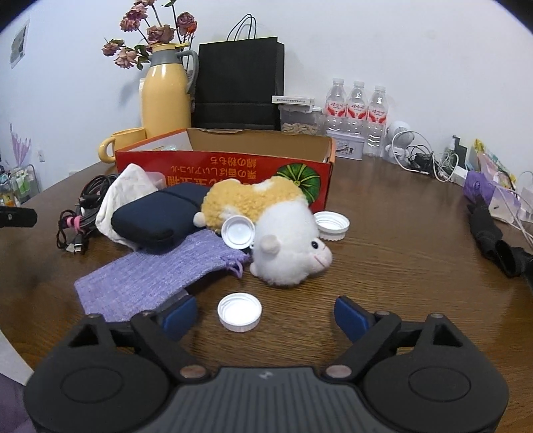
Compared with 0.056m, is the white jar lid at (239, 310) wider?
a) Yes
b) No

b) No

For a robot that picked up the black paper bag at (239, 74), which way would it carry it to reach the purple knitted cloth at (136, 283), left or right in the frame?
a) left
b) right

a) left

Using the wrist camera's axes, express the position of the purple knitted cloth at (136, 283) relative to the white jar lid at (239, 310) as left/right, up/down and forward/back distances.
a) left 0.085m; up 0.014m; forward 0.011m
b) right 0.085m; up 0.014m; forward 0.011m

a) left 0.085m; up 0.014m; forward 0.011m

